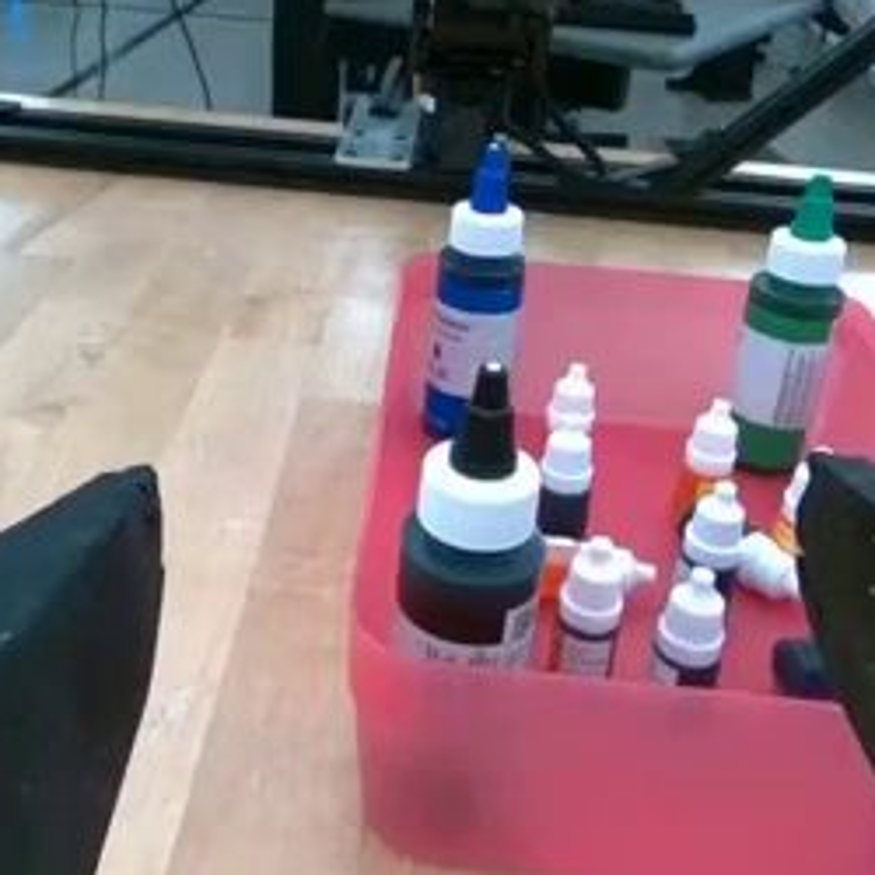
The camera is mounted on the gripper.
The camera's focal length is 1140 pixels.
**Imagine a barrier running down the right edge of the frame. Which would be nearer to it sideways, the small bottle at (x=796, y=299) or the tiny white bottle at (x=610, y=575)?**
The small bottle.

**Which half of the photo would you search to find the tiny white bottle at (x=610, y=575), right or left?**
Right.

**If someone viewed this photo upside down, would the small bottle at (x=796, y=299) look lower than the tiny white bottle at (x=610, y=575) to them?**
Yes.

